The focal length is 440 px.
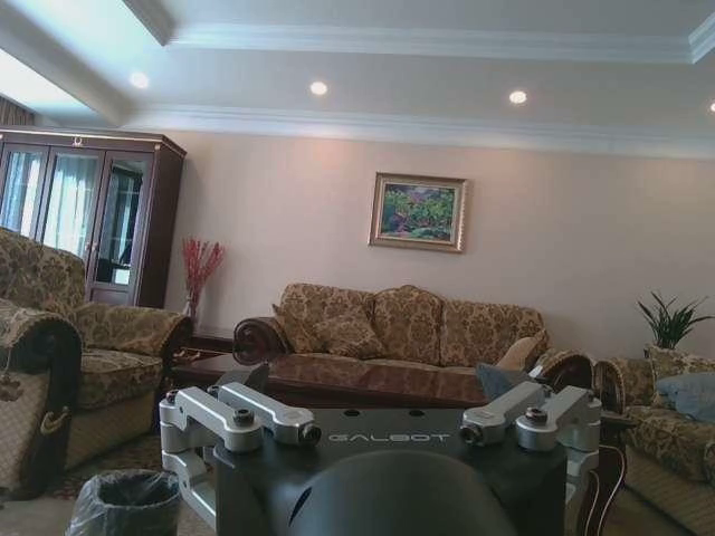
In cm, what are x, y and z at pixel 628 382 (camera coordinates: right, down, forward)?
(146.8, 58.6, 229.2)

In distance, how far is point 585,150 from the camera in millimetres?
3683

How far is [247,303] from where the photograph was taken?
3.87 meters

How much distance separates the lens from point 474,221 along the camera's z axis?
3.73 m

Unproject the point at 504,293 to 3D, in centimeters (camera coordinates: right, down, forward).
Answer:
(127.9, 17.7, 364.6)

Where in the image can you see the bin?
[126,504]

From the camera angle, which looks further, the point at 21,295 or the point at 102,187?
the point at 102,187

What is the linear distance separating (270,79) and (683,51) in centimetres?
280.0

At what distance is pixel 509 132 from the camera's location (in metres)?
3.75

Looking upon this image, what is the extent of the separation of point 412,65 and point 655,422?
255.8 cm

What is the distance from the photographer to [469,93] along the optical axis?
3337mm

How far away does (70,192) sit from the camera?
375.5 centimetres

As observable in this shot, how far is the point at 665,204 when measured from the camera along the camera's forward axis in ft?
11.72

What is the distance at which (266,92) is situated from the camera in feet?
11.98

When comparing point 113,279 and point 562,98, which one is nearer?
point 562,98

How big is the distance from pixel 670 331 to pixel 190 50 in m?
4.06

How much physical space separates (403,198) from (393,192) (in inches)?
3.98

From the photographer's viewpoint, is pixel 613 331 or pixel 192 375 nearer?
pixel 192 375
